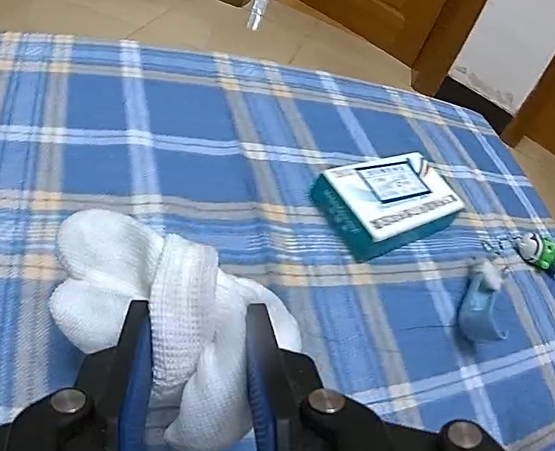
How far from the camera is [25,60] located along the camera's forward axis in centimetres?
24.6

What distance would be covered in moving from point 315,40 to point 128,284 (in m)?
1.811

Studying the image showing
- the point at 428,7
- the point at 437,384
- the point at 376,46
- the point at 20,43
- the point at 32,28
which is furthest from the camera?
the point at 376,46

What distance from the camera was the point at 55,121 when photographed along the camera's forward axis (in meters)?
0.221

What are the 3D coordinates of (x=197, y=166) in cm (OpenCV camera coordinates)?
(-4.2, -3.1, 23.5)

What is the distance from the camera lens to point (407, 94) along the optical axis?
15.20 inches

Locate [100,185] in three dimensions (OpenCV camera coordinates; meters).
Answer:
(-0.084, -0.019, 0.205)

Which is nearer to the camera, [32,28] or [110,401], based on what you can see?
[110,401]

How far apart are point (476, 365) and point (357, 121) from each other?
0.189 meters

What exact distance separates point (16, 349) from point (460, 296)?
22.3 cm

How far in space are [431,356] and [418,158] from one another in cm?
13.0

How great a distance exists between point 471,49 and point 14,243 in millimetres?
1819

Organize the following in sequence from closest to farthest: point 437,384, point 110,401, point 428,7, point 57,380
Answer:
1. point 110,401
2. point 57,380
3. point 437,384
4. point 428,7

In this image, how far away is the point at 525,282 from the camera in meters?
0.273

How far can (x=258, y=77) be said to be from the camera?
0.316m

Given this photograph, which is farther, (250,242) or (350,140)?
(350,140)

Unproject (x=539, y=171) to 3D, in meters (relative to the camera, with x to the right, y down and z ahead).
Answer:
(1.169, -0.214, 1.759)

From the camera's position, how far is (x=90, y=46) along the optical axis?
0.277 metres

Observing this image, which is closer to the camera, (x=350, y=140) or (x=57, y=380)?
(x=57, y=380)

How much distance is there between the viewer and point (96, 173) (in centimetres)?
20.8

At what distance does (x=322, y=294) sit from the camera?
0.689 feet

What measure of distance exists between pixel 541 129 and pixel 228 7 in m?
1.559

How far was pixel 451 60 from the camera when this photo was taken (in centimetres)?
164.7
